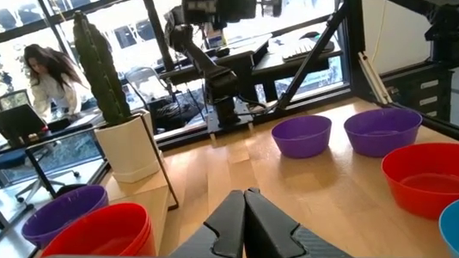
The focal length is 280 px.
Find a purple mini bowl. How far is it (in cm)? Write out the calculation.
Pixel: (304, 127)
Endpoints: (272, 136), (329, 136)
Size in pixels = 329 - 272 = 57 px
Physical size ≈ 11.3 cm
Depth = focal length × physical size / size in pixels = 280 × 11.3 / 57 = 55.5 cm
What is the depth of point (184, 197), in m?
0.532
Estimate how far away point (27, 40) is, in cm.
284.2
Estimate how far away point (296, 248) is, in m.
0.061
